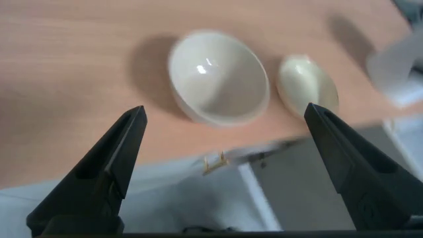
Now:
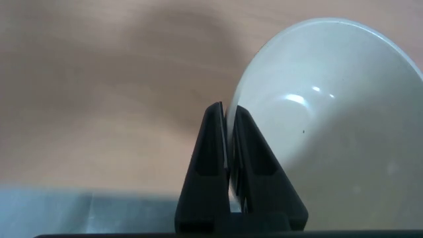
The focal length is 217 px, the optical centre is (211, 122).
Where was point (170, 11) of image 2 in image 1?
[123, 31]
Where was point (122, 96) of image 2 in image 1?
[103, 98]
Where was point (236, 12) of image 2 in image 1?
[173, 24]
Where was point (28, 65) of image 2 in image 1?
[17, 88]
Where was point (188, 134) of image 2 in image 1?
[161, 116]
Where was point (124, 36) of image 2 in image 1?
[92, 53]
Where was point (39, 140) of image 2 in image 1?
[41, 145]
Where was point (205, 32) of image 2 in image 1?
[154, 41]
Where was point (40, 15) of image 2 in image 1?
[18, 48]
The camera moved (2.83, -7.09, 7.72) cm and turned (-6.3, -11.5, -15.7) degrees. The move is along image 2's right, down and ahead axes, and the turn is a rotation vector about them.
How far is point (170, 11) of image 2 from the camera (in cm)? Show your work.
In image 1: (123, 31)
Lens distortion: small
Corrected for the turn = (123, 31) rotated by (6.3, 11.5, 15.7) degrees = (197, -8)
Disparity in x = 197 − 170 = 27 px
Pixels from centre = 197 − 211 = -14 px
Depth = (focal length × move right − pixels from centre × move ahead) ÷ disparity = (217 × 2.83 − (-14) × 7.72) ÷ 27 = (614.11 − (-108.08)) ÷ 27 = 722.19 ÷ 27 = 26.7 cm
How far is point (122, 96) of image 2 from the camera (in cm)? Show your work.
In image 1: (103, 98)
Lens distortion: small
Corrected for the turn = (103, 98) rotated by (6.3, 11.5, 15.7) degrees = (164, 55)
Disparity in x = 164 − 122 = 42 px
Pixels from centre = 164 − 211 = -47 px
Depth = (focal length × move right − pixels from centre × move ahead) ÷ disparity = (217 × 2.83 − (-47) × 7.72) ÷ 42 = (614.11 − (-362.84)) ÷ 42 = 976.95 ÷ 42 = 23.3 cm
